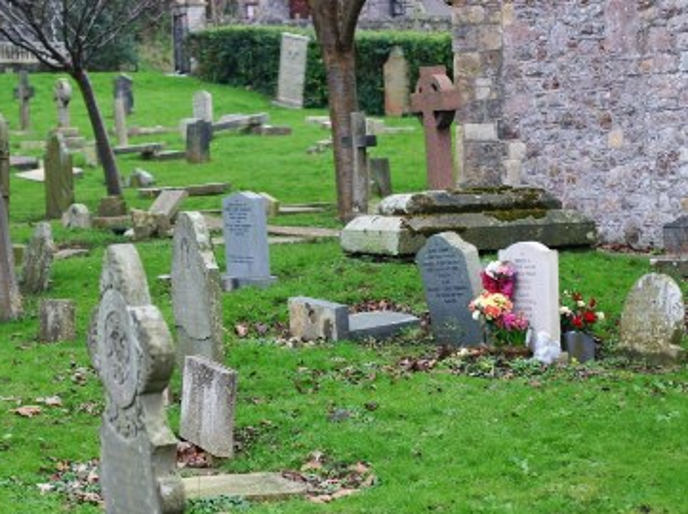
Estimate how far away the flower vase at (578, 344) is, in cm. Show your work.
Edges: (564, 346), (596, 346)
Actual size ≈ 25.9 cm
Size in pixels = 596 − 564 = 32 px
Focal length ≈ 1810 px
Distance = focal length × actual size ÷ size in pixels = 1810 × 25.9 ÷ 32 = 1465.0 cm
